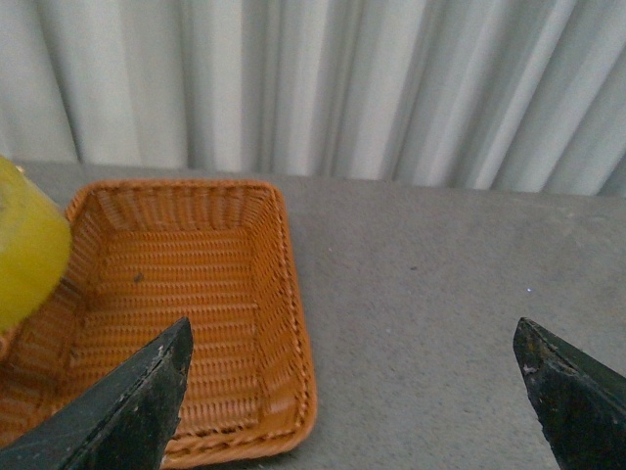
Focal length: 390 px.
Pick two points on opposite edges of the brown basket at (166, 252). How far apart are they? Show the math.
Real size: about 23.1 cm
Edge pixels: (22, 324), (303, 324)
Size in pixels = 303 - 22 = 281 px
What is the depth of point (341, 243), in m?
0.550
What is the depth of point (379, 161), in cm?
69.2
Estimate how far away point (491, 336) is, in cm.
44.6
